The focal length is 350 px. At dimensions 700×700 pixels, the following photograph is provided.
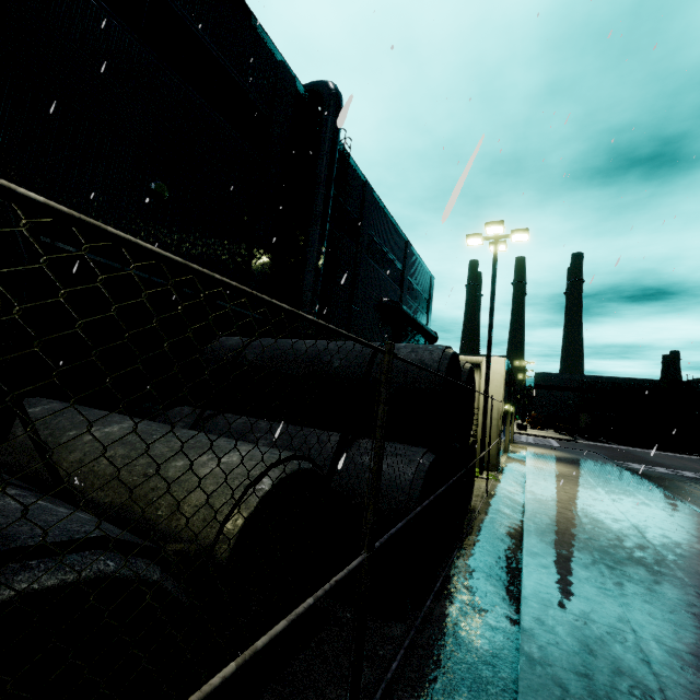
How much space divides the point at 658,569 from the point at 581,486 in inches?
313

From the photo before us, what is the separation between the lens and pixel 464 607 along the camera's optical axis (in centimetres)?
470

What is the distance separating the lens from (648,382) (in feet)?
200

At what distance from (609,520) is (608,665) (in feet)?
22.9

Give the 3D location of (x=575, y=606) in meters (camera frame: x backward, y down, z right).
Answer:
(-4.77, 3.50, 3.08)

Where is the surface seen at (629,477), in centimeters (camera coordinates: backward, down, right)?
(-1719, 626, 1372)

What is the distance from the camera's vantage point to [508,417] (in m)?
22.4

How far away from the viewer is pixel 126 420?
15.5 ft

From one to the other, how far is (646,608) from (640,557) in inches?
97.0

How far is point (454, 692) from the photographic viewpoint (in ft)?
10.8

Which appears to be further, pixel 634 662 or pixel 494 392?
pixel 494 392

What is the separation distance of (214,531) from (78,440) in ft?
8.70

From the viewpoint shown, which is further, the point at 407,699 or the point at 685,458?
the point at 685,458

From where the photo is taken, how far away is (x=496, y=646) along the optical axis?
4051 millimetres

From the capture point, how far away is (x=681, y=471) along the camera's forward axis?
24391 millimetres

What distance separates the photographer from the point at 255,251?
12.6 meters

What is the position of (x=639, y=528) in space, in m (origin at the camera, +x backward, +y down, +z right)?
(-8.73, 4.46, 7.22)

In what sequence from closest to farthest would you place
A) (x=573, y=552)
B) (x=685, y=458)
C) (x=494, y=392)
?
1. (x=573, y=552)
2. (x=494, y=392)
3. (x=685, y=458)

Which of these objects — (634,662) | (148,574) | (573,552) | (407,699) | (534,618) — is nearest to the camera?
(148,574)

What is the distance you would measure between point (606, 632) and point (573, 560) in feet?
7.49

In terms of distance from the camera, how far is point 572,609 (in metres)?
4.68

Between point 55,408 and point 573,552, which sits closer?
point 55,408

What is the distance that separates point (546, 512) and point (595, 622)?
532cm
